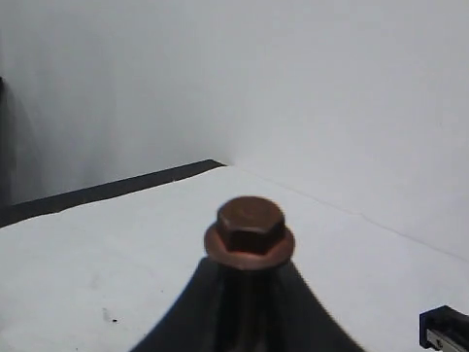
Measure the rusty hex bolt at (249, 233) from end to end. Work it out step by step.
Actual size: about 1.8 cm
Edges: (206, 233), (291, 233)
Apparent size = 291 - 206 = 85 px
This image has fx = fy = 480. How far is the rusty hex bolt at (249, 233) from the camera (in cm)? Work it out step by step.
Distance from the camera = focal length * actual size / apparent size = 480 * 1.8 / 85 = 10.2 cm
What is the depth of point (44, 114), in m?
1.277
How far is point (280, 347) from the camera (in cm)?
8.9
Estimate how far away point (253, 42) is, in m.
0.810
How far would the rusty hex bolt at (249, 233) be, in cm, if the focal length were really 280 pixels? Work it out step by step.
Distance from the camera = focal length * actual size / apparent size = 280 * 1.8 / 85 = 5.9 cm
